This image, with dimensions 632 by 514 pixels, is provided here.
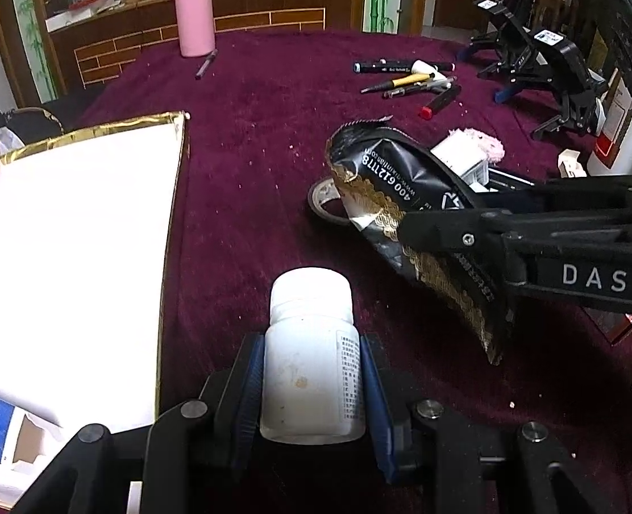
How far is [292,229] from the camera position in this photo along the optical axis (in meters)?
0.253

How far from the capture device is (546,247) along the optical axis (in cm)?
8.4

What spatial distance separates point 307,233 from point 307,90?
26.5cm

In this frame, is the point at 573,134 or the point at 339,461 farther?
the point at 573,134

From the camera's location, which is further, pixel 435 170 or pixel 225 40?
pixel 225 40

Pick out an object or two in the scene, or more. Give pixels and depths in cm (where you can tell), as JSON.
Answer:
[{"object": "small blue-and-white carton", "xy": [1, 429]}, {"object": "gold-rimmed white box", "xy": [48, 266], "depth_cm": 20.8}, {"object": "pouch", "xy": [387, 193], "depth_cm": 15.7}, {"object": "white pill bottle", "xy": [310, 358], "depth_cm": 10.4}, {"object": "maroon table", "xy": [256, 141], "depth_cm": 33.5}]

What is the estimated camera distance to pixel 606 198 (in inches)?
4.65

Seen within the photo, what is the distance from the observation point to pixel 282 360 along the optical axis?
0.106 m

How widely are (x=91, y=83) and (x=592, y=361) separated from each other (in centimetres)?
160.5

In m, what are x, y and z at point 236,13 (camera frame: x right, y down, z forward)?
(-0.275, -0.847, 0.982)

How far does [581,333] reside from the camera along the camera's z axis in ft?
0.639

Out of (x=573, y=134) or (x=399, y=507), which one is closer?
(x=399, y=507)

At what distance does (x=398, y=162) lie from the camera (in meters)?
0.150

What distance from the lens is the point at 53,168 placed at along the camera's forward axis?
26.1 centimetres

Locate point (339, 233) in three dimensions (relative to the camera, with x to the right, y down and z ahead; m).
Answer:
(0.017, -0.017, 0.253)

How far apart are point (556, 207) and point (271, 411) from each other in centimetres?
15.6

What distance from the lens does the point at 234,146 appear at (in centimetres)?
32.8

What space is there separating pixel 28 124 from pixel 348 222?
1335 millimetres
